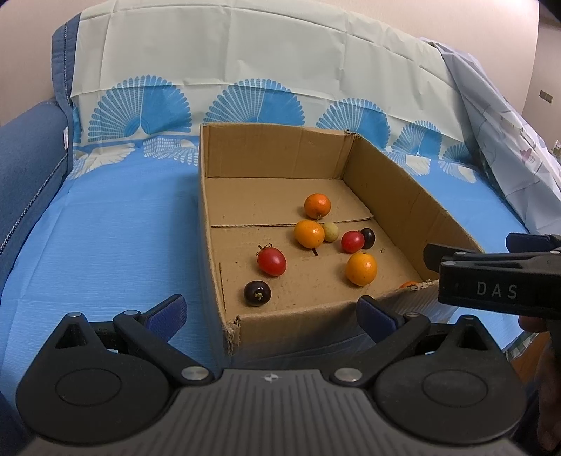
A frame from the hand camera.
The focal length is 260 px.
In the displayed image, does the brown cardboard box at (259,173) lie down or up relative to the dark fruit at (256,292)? Up
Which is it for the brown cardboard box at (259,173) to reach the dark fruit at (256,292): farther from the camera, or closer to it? Closer
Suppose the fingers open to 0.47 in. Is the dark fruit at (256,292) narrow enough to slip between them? Nope
